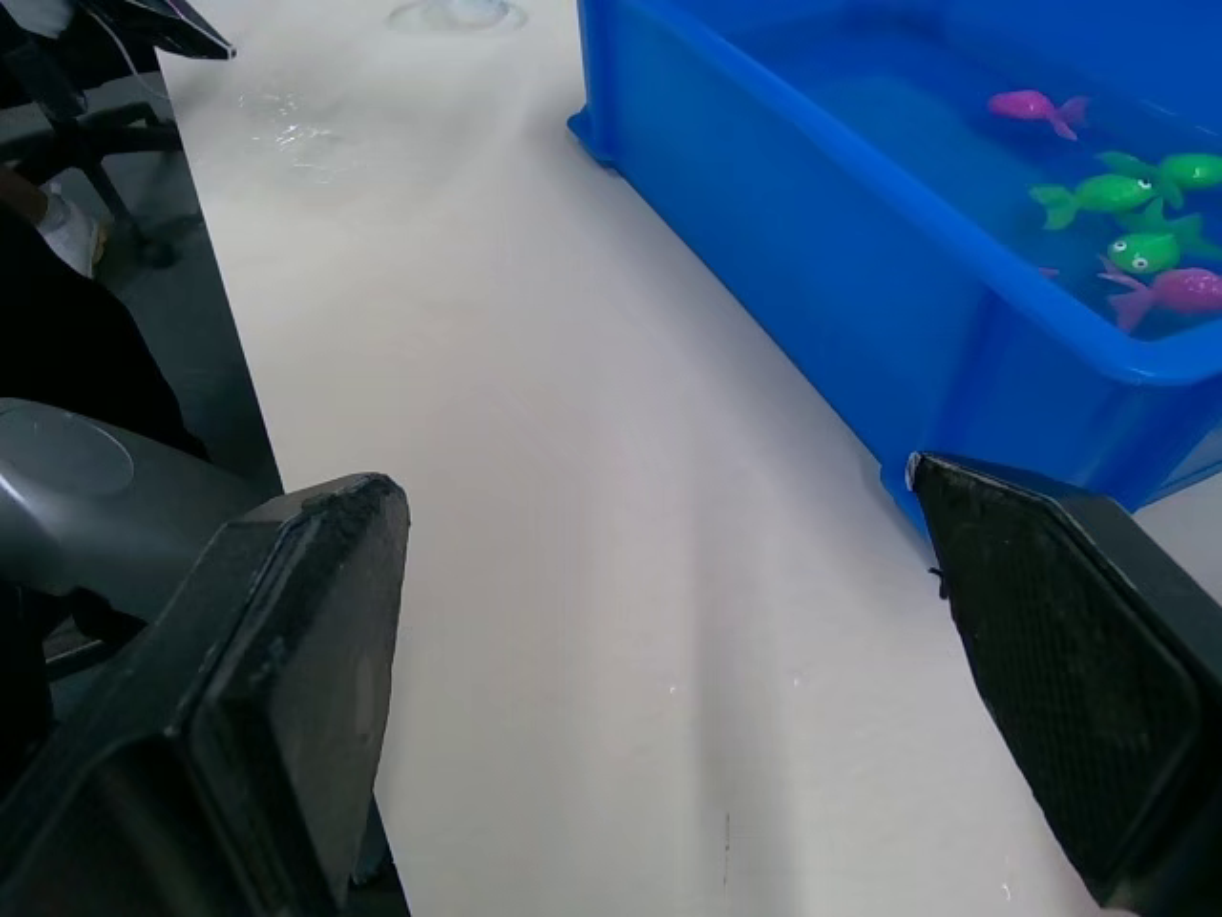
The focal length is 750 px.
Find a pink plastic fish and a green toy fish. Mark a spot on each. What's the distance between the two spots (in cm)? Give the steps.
Pink plastic fish: at (1024, 106), depth ≈ 30.9 cm
Green toy fish: at (1180, 172), depth ≈ 26.8 cm
Offset in the image plane ≈ 5.5 cm
Depth offset = 30.9 - 26.8 = 4.1 cm
Distance = √(offset in the image plane² + depth offset²) = √(5.5² + 4.1²) = 6.9 cm
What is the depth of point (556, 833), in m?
0.160
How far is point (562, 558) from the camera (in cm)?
20.6
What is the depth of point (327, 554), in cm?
6.8
